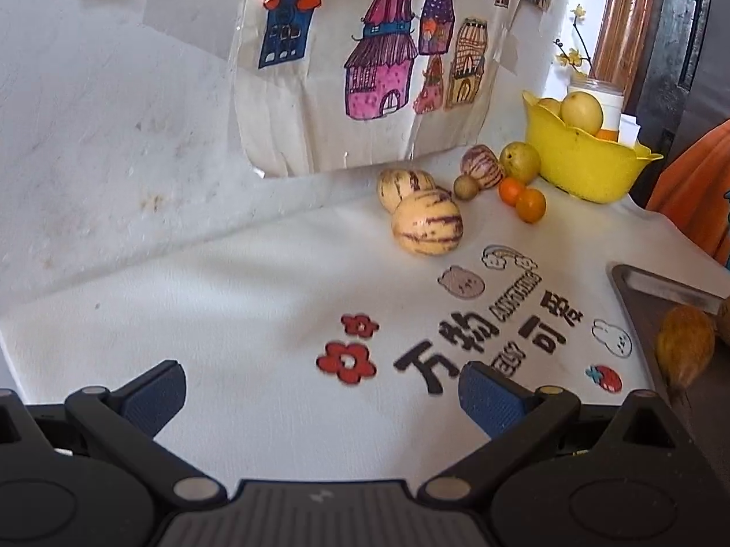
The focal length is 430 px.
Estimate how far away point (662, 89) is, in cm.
60.2
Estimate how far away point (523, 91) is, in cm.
53.9
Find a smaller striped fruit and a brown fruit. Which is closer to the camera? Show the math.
Smaller striped fruit: at (425, 221), depth ≈ 29.3 cm
Brown fruit: at (682, 356), depth ≈ 21.1 cm
Depths: 21.1 < 29.3
Answer: brown fruit
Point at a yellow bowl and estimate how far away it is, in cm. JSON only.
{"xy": [585, 166], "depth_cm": 45.2}
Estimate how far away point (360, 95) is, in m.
0.32
